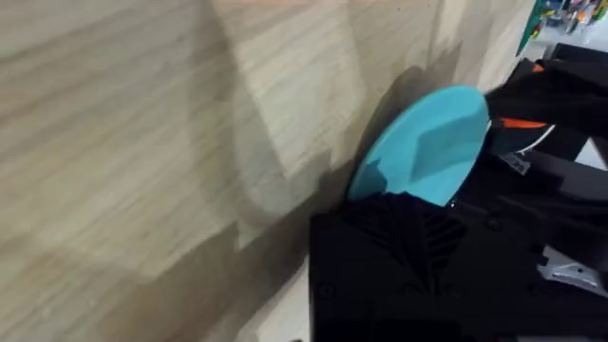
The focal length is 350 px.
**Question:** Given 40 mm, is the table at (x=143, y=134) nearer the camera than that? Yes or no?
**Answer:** no

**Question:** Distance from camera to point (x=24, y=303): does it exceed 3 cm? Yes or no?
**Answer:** yes

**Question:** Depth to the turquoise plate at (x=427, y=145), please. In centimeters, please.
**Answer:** Roughly 19.8 cm.

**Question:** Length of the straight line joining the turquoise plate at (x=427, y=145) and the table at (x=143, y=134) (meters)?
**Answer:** Just about 0.163 m.

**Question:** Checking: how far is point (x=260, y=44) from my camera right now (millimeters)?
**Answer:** About 91 mm from the camera.

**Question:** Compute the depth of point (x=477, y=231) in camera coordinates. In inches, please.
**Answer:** Depth: 6.1 in.

